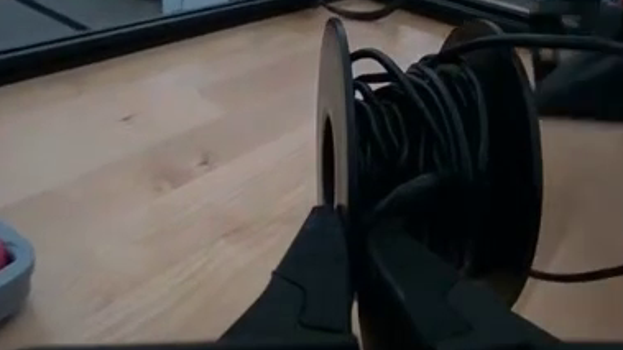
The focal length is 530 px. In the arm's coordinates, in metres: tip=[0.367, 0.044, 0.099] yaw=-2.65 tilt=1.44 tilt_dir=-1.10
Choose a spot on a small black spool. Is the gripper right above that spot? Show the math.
Small black spool: at (428, 148)
Where the gripper would land: (358, 237)
Gap right in the picture ≈ 0.013 m
Gap up in the picture ≈ 0.017 m
Picture right, in the arm's axes = (cos(yaw), sin(yaw)) = (cos(-2.65), sin(-2.65)) = (-0.882, -0.472)
Picture up, in the arm's axes = (-sin(yaw), cos(yaw)) = (0.472, -0.882)
Move = gap right × picture right + gap up × picture up = 0.013 × (-0.882, -0.472) + 0.017 × (0.472, -0.882) = (-0.003, -0.021) m
Target = tip + move = (0.367, 0.044) + (-0.003, -0.021) = (0.364, 0.023) m
Length of the move = √((-0.003)² + (-0.021)²) = 0.021 m
Lined up (within 0.02 m)? 0.021 ≥ 0.02, so no
